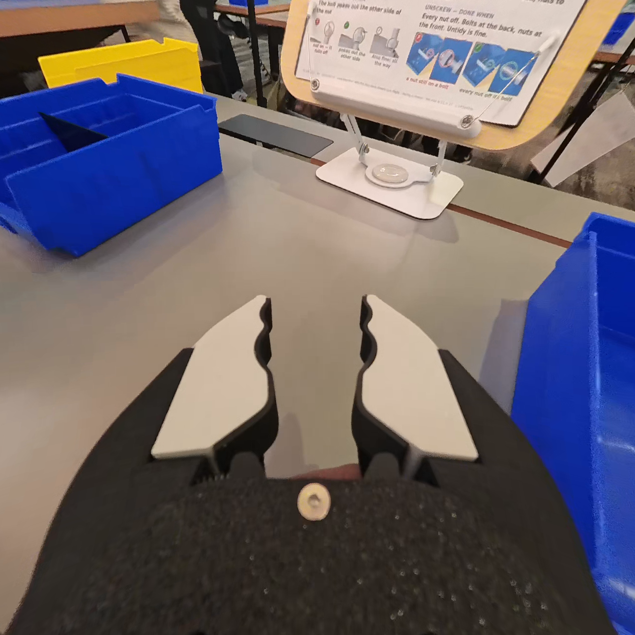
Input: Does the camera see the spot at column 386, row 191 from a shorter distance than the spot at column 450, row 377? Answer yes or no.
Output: No
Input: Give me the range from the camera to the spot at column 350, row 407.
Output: About 22.9 centimetres
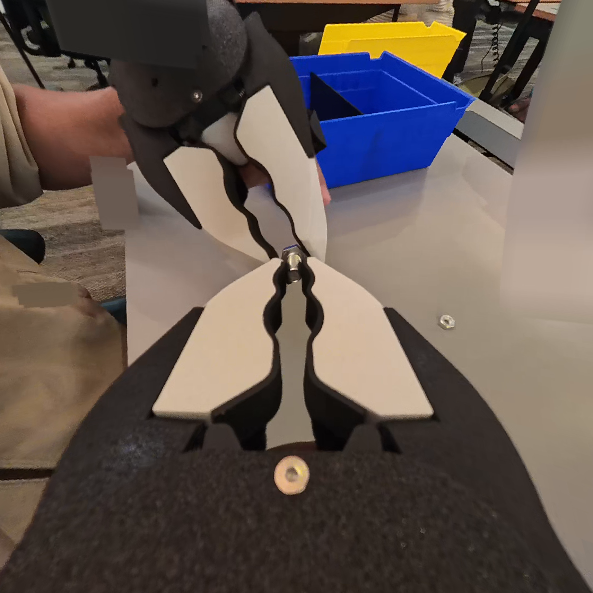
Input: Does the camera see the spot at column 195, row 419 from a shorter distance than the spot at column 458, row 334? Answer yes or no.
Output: Yes
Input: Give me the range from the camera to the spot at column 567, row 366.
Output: About 26.3 centimetres
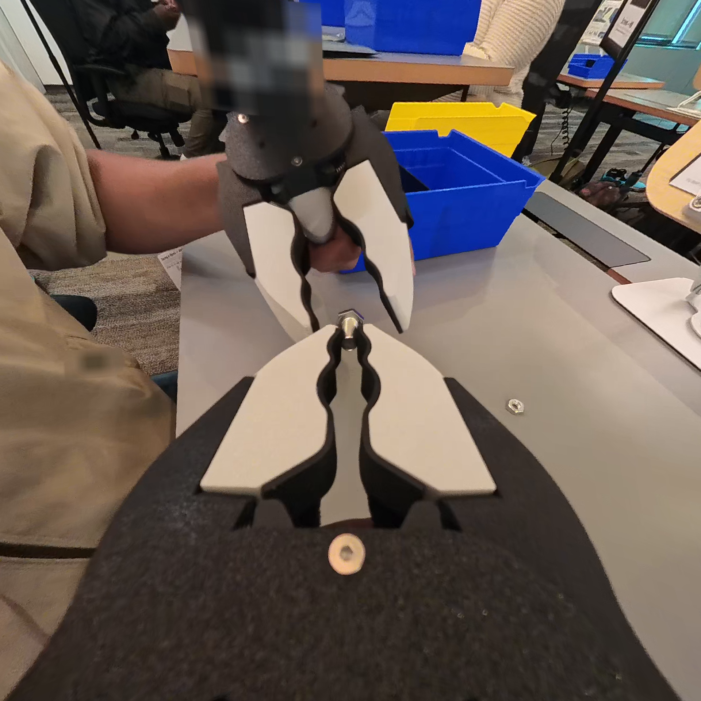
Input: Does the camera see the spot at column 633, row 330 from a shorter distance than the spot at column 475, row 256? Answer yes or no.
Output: Yes
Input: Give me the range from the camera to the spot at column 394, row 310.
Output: About 15.2 centimetres
